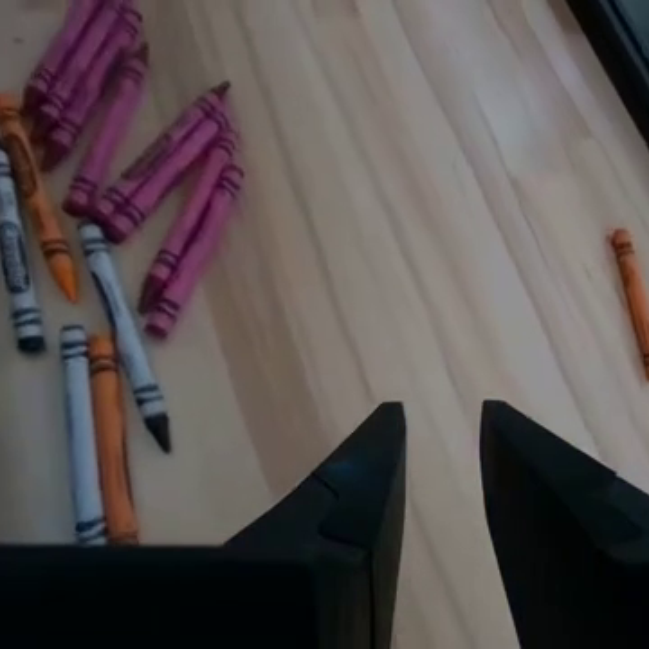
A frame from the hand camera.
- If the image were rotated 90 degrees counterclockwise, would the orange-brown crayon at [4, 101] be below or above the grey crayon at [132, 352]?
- Below
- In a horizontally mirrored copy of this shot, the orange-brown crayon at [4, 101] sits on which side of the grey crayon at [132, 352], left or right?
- Right
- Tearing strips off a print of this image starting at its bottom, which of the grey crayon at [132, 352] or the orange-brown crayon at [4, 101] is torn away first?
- The grey crayon
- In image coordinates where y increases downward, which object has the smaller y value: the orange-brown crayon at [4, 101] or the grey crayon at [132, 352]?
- The orange-brown crayon
